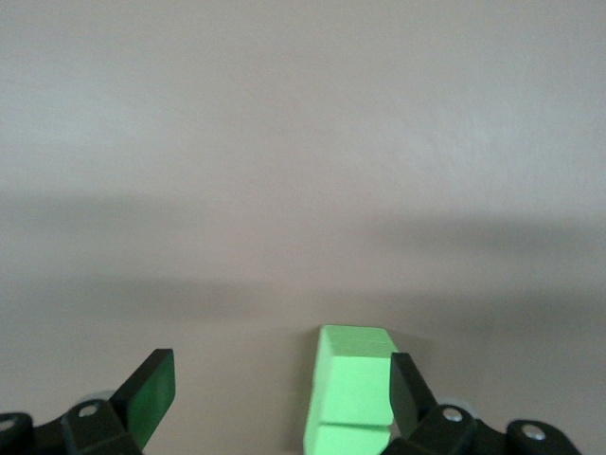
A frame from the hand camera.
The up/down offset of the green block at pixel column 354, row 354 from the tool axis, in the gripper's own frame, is 4 centimetres down.
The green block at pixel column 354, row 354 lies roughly 14 centimetres from the fingertips.
